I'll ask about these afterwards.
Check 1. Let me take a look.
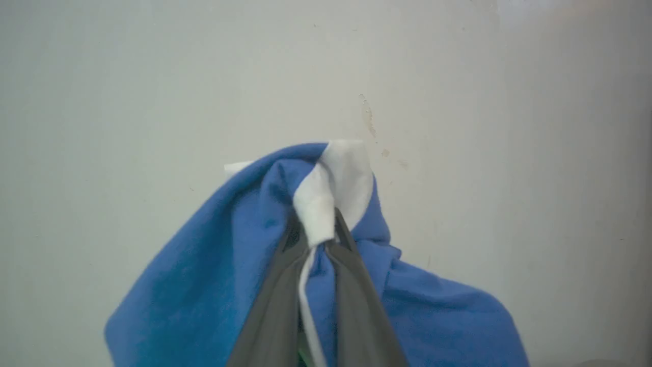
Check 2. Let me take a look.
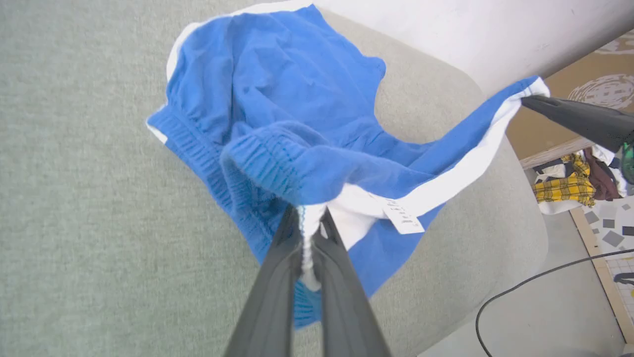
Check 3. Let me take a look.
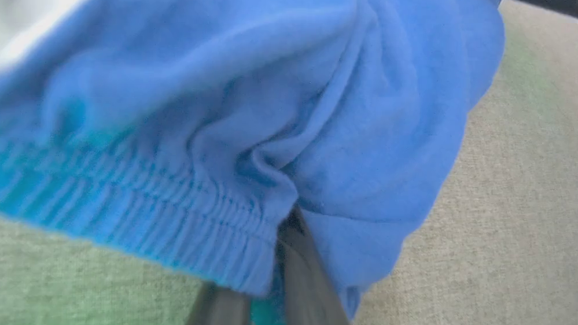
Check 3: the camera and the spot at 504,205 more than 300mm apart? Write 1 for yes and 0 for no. 0
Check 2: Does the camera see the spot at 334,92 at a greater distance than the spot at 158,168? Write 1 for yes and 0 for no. 1
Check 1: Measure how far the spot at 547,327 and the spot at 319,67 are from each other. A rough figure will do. 832mm
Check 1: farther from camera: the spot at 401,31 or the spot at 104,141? the spot at 401,31
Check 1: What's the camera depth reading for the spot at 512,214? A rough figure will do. 569mm
